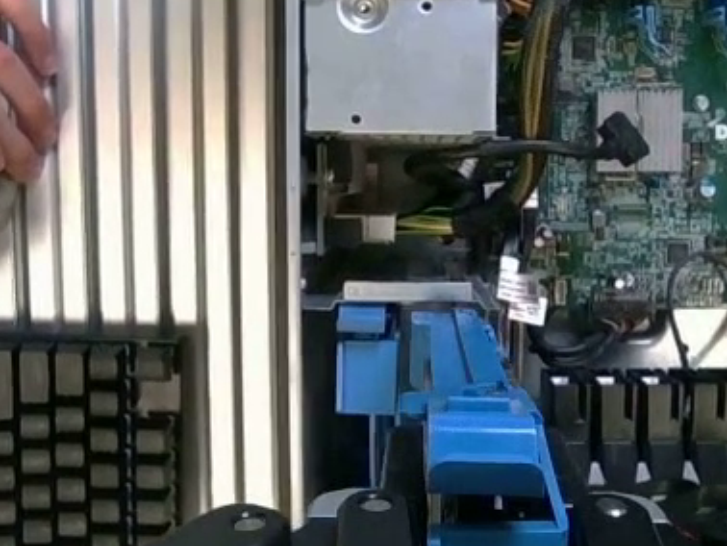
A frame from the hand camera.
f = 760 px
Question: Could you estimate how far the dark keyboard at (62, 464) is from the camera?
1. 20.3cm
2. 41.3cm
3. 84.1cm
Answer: 2

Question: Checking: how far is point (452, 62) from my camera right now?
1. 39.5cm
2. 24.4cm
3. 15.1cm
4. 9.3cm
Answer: 2

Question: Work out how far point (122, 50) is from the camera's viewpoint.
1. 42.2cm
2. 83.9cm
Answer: 1

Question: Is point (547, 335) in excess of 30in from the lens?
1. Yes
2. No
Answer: 2

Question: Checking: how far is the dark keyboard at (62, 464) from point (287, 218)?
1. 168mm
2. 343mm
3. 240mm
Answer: 3

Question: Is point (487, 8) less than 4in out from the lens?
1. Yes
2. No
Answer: 2

